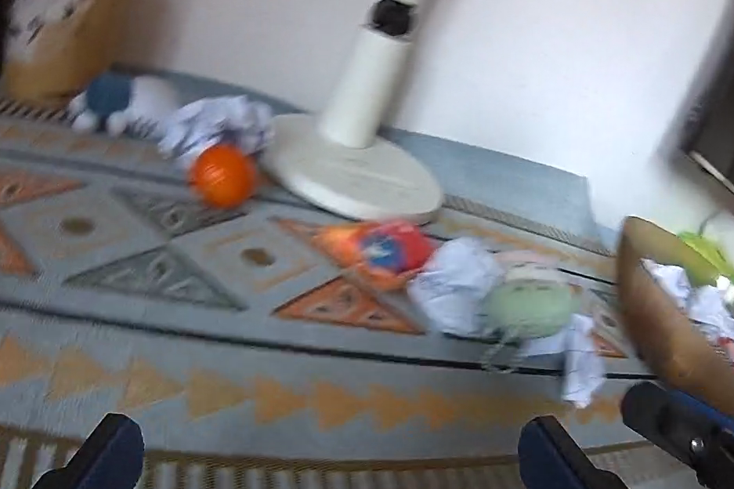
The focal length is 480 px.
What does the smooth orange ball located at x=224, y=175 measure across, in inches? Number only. 1.5
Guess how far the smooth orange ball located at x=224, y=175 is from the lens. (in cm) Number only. 26.4
